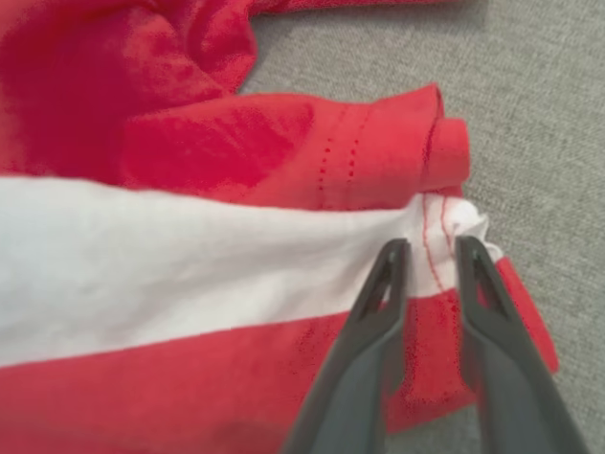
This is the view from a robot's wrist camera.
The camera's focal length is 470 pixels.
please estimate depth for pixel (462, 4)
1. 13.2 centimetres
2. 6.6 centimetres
1
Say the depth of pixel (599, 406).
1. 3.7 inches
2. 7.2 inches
1
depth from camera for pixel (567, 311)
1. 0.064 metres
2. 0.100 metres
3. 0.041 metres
2
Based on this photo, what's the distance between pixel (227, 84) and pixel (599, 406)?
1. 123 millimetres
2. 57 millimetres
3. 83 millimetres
1
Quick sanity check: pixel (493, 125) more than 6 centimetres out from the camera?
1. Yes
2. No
1
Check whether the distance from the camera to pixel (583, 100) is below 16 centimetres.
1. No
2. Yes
2
